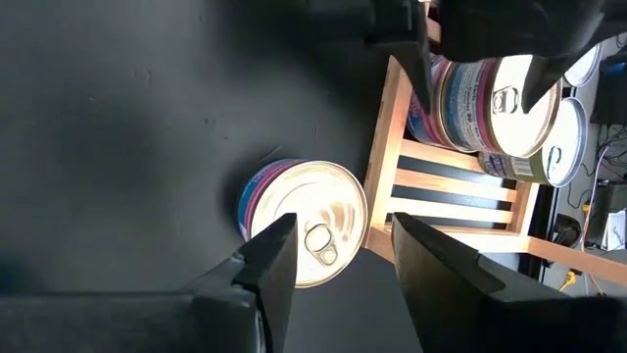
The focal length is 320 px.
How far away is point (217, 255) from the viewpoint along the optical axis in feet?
0.75

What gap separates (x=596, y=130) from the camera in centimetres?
226.5

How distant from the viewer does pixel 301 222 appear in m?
0.21

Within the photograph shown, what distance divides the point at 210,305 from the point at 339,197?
0.18m

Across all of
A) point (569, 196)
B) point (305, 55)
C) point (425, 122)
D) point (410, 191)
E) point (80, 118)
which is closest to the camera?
point (80, 118)

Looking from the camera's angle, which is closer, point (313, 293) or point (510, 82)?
point (510, 82)

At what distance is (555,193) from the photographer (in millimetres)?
421

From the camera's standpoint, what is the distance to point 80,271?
0.617ft

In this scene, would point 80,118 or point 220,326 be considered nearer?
point 220,326

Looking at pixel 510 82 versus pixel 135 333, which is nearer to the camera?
pixel 135 333

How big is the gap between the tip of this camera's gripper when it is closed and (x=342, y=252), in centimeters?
12.5

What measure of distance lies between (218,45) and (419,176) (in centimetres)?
21.1

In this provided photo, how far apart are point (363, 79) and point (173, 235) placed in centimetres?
18.8

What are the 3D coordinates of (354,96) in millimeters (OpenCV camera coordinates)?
(35, -65, 262)

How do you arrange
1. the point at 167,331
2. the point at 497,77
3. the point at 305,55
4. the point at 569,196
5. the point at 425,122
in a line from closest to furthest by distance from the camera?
the point at 167,331
the point at 497,77
the point at 305,55
the point at 425,122
the point at 569,196

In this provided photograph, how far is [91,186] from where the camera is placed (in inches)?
7.26

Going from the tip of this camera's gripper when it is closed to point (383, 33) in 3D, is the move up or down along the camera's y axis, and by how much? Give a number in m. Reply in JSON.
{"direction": "up", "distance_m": 0.092}

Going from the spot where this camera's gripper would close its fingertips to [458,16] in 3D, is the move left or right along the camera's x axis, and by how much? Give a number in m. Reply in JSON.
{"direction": "right", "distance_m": 0.040}

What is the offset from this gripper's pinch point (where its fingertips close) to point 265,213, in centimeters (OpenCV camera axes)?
(-3.9, 0.5, 8.9)

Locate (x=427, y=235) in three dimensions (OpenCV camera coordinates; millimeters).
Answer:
(31, 16, 85)

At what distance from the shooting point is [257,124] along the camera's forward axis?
8.92 inches

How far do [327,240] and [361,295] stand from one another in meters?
0.11

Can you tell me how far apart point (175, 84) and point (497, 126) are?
0.21m

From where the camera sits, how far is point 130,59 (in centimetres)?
18.4

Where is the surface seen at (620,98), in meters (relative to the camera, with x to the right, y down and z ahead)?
(2.071, -0.515, 2.116)

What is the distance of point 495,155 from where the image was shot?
321 mm

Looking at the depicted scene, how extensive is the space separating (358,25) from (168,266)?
0.19 m
